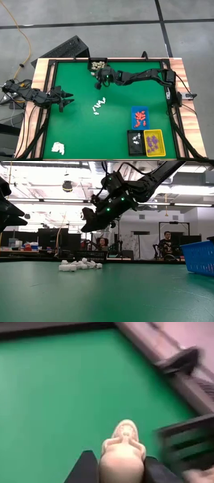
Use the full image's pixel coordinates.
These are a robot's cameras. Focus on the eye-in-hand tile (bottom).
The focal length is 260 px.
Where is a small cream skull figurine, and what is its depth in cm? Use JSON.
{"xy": [122, 465], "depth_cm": 9.2}
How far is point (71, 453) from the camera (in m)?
0.263
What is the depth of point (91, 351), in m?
0.390
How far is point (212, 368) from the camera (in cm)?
185.5
